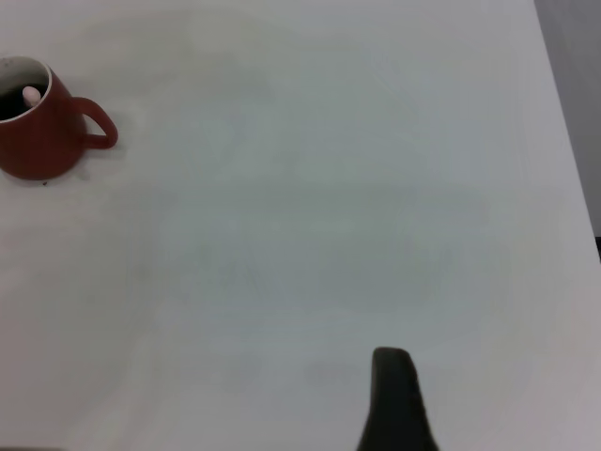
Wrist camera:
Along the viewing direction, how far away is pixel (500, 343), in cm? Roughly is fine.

49cm.

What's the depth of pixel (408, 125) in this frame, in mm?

604mm.

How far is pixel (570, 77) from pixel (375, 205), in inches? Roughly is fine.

17in.

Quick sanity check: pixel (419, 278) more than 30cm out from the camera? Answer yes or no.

Yes.

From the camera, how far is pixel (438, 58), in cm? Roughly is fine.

65cm.

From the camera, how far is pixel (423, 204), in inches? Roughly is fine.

22in.

